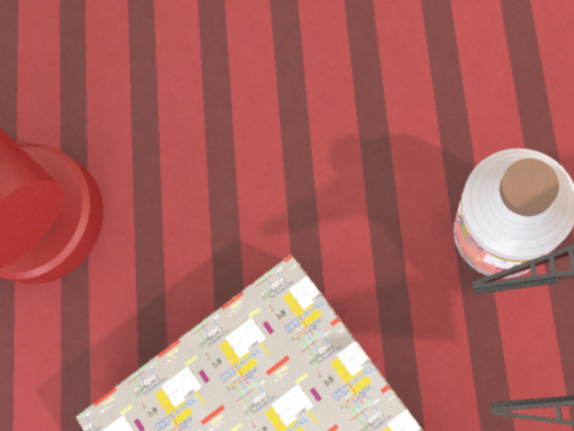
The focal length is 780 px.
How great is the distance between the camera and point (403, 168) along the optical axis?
1.882ft

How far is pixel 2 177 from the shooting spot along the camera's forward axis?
0.472 meters

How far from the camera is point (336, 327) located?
49.9cm

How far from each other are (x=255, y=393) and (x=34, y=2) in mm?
378

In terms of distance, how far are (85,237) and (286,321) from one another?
0.169 meters

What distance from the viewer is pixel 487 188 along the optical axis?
1.485 feet

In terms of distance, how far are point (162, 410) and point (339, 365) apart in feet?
0.382

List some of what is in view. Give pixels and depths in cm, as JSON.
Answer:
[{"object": "bottle", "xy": [514, 210], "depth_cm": 43.1}]

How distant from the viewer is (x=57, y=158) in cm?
57.6

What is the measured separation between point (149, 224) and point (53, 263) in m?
0.075

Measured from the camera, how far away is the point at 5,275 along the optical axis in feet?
1.854

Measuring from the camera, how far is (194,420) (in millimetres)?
500

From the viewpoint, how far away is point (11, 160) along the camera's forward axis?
19.10 inches

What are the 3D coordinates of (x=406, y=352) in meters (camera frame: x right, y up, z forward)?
(0.083, -0.094, 0.546)

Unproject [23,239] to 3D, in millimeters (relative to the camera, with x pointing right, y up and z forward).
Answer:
(-173, -15, 516)
